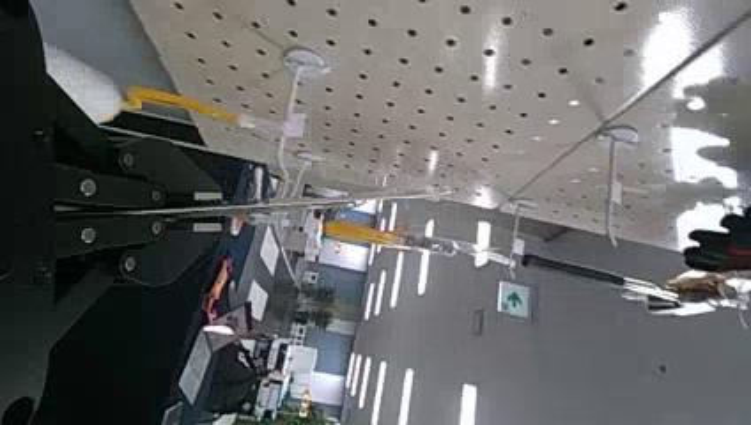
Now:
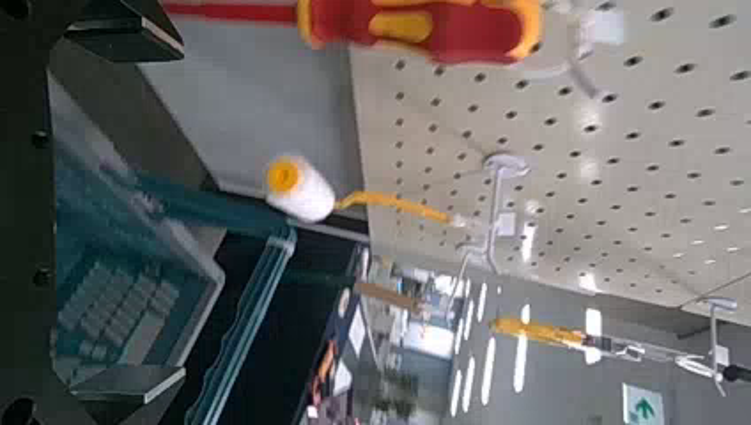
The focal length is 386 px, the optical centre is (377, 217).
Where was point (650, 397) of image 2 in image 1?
[520, 290]
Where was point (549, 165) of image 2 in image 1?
[348, 64]
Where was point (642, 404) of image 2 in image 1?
[512, 296]
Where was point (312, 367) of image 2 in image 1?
[205, 285]
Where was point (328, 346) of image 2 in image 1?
[222, 263]
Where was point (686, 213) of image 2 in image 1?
[478, 117]
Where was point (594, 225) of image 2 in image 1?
[408, 130]
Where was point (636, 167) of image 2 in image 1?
[421, 65]
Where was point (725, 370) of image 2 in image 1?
[522, 259]
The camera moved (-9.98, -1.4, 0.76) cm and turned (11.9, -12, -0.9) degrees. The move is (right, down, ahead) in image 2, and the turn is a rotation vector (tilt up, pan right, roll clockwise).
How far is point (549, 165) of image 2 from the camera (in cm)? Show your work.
Match in image 1: (348, 64)
Lens distortion: small
Without the rotation = (348, 64) rotated by (-11.9, 12, 0.9) degrees = (431, 151)
Parallax in x = 431 - 549 = -118 px
Pixels from centre = 431 - 377 = 54 px
Depth = (focal length · move right - pixels from centre · move ahead) / parallax = (386 · (-9.98) - 54 · 0.76) / (-118) = (-3852.28 - 41.04) / (-118) = -3893.32 / (-118) = 33.0 cm
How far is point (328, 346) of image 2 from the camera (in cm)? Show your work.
Match in image 1: (222, 263)
Lens distortion: small
Without the rotation = (222, 263) rotated by (-11.9, 12, 0.9) degrees = (304, 341)
Parallax in x = 304 - 328 = -24 px
Pixels from centre = 304 - 377 = -73 px
Depth = (focal length · move right - pixels from centre · move ahead) / parallax = (386 · (-9.98) - (-73) · 0.76) / (-24) = (-3852.28 - (-55.48)) / (-24) = -3796.8 / (-24) = 158.2 cm
